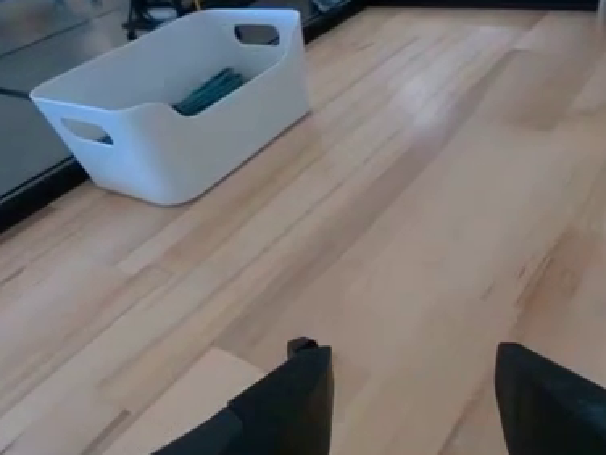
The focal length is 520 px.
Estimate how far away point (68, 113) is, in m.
0.38
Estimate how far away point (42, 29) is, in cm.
391.1
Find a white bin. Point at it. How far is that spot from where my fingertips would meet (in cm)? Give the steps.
Where the fingertips would meet: pixel (423, 371), depth: about 11.0 cm
White bin: pixel (168, 152), depth: about 37.2 cm
Ahead = object depth - fingertip depth = 37.2 - 11.0 = 26.2 cm
Right of the fingertips: about -15.8 cm
Down from the fingertips: about -11.0 cm
Straight-line distance = sqrt(ahead^2 + right^2 + down^2) = sqrt(26.2^2 + (-15.8)^2 + (-11.0)^2) = 32.5 cm
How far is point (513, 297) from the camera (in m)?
0.28
